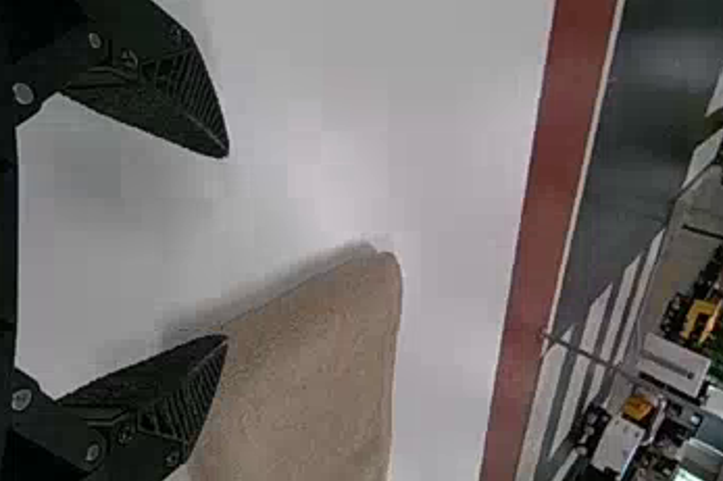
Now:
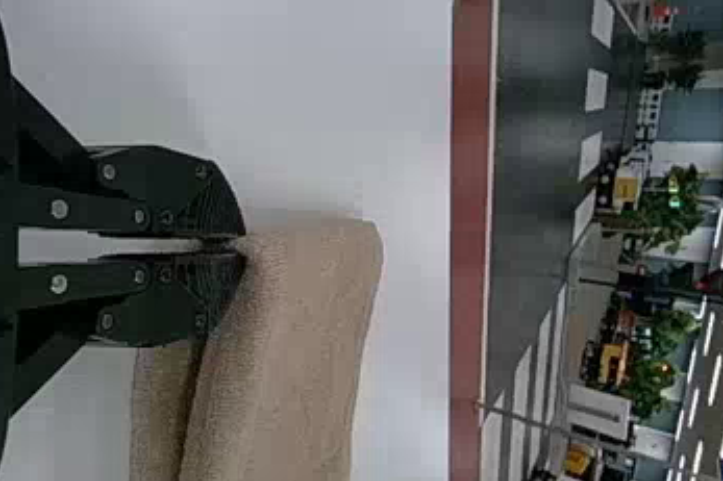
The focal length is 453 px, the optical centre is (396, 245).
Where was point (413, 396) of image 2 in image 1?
[465, 294]
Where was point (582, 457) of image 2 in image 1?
[643, 404]
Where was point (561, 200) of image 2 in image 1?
[679, 136]
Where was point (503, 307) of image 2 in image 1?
[588, 242]
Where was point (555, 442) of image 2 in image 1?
[618, 384]
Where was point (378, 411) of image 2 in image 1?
[427, 299]
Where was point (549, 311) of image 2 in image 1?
[639, 254]
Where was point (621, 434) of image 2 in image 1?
[692, 391]
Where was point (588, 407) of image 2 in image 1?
[662, 358]
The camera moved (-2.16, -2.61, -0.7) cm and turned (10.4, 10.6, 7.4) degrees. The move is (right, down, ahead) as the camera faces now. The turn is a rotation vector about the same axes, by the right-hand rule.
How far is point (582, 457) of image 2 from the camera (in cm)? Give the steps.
Match in image 1: (643, 404)
Lens distortion: small
With the camera's turn undone = (643, 404) rotated by (-10.4, -10.6, -7.4) degrees = (580, 456)
Shift in x = 580 - 582 = -2 px, too small to triangulate
Depth ≈ 821.7 cm
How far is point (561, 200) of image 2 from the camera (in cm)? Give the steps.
Match in image 1: (679, 136)
Lens distortion: small
With the camera's turn undone = (679, 136) rotated by (-10.4, -10.6, -7.4) degrees = (558, 200)
Shift in x = 558 - 561 = -3 px, too small to triangulate
Depth ≈ 550.2 cm
